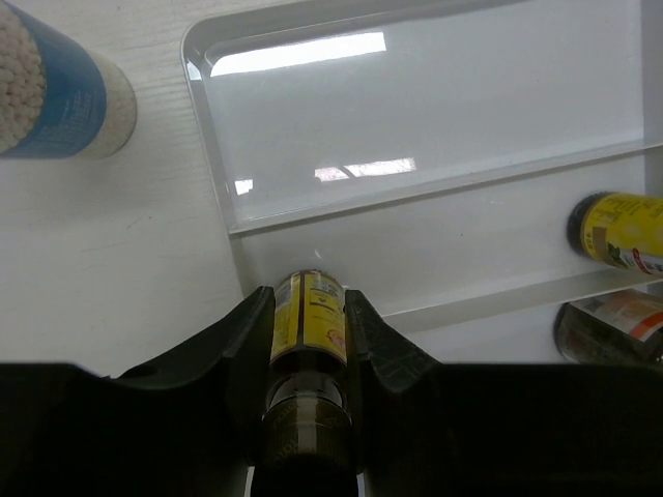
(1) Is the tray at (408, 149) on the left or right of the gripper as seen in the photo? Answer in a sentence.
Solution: With respect to the fingers, the tray at (408, 149) is located on the right.
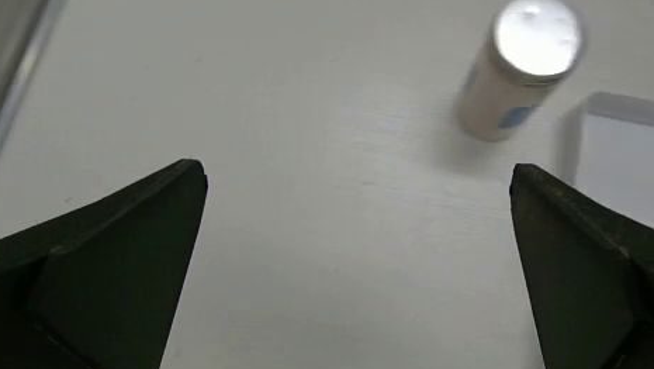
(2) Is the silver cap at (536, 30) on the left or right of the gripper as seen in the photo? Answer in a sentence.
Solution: With respect to the fingers, the silver cap at (536, 30) is located on the right.
